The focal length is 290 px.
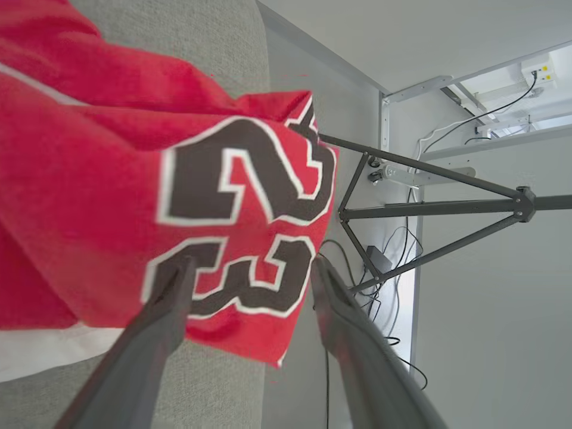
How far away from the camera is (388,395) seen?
0.07 m

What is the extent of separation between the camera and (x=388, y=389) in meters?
0.07

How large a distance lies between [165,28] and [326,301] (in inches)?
8.36

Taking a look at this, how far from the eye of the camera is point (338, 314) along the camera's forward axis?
8.9 centimetres

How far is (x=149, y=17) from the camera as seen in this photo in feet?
0.61

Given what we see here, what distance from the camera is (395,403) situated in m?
0.06

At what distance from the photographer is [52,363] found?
0.14 meters

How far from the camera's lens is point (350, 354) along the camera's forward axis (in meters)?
0.08

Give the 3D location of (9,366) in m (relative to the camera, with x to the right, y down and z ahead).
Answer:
(-0.132, 0.074, 0.121)

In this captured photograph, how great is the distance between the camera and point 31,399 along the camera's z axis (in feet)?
0.42

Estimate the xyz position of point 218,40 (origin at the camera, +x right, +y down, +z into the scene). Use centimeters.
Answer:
(-5.5, -14.1, 23.2)

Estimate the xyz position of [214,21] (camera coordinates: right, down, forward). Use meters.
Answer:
(-0.058, -0.158, 0.231)

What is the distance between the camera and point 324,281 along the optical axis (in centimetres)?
9.9
